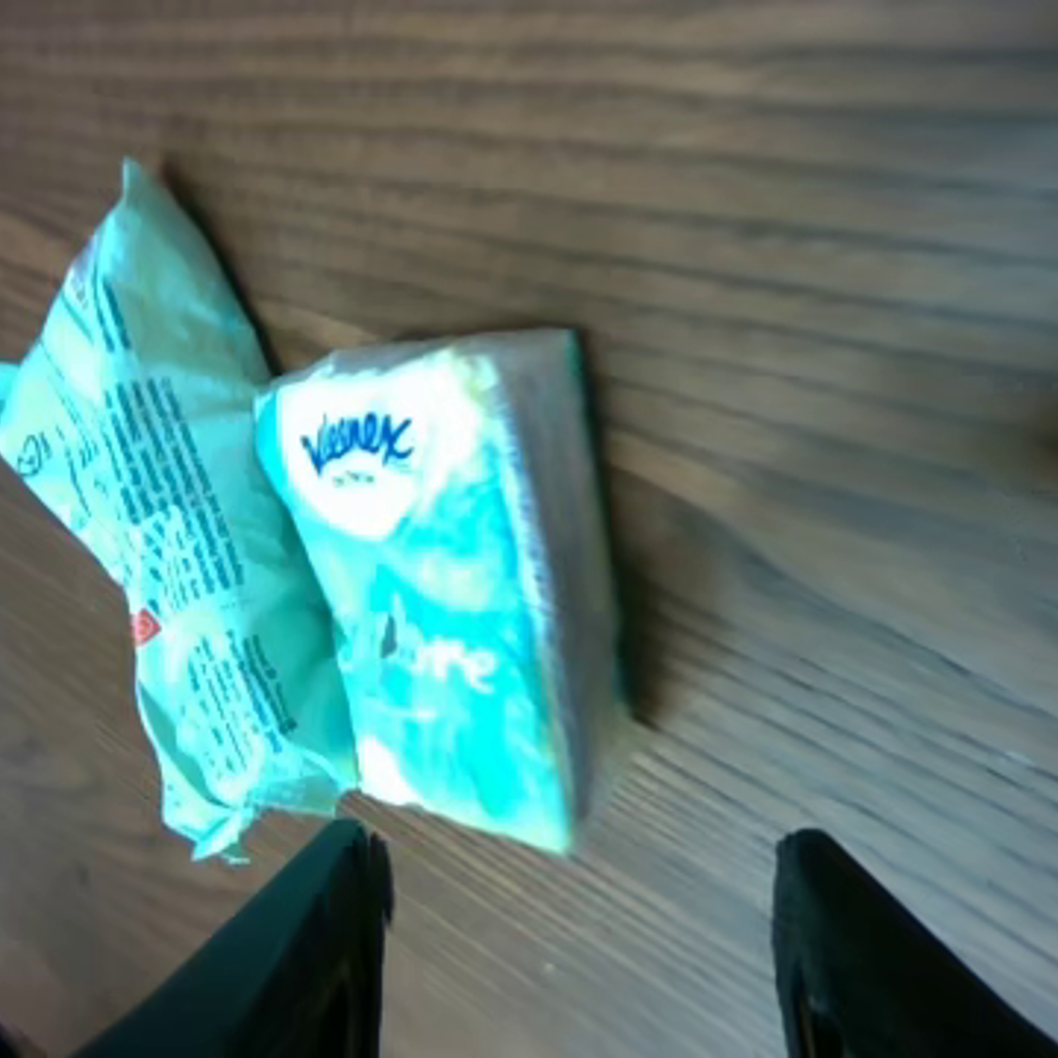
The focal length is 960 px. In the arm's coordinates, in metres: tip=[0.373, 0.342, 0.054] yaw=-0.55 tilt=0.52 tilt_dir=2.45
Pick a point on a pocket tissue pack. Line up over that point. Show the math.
Pocket tissue pack: at (424, 445)
Going straight down, the gripper lands at: (799, 636)
Error right in the image ≈ -0.046 m
Error up in the image ≈ 0.029 m
Image right, in the arm's axes = (cos(yaw), sin(yaw)) = (cos(-0.55), sin(-0.55)) = (0.853, -0.523)
Image up, in the arm's axes = (-sin(yaw), cos(yaw)) = (0.523, 0.853)
Move = error right × image right + error up × image up = -0.046 × (0.853, -0.523) + 0.029 × (0.523, 0.853) = (-0.024, 0.049) m
New position = tip + move = (0.373, 0.342) + (-0.024, 0.049) = (0.349, 0.391) m
Length of the move = √((-0.024)² + 0.049²) = 0.055 m
Lined up already (within 0.02 m)? 0.055 ≥ 0.02, so no
